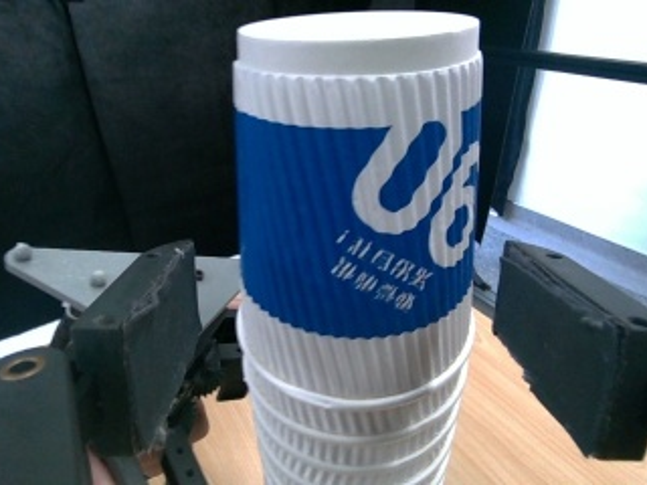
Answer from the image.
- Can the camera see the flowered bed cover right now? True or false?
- false
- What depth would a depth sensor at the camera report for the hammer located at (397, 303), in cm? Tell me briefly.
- This image doesn't seem to have a hammer in it.
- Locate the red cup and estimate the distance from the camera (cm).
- I don't see any red cup in this image.
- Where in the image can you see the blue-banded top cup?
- (356, 213)
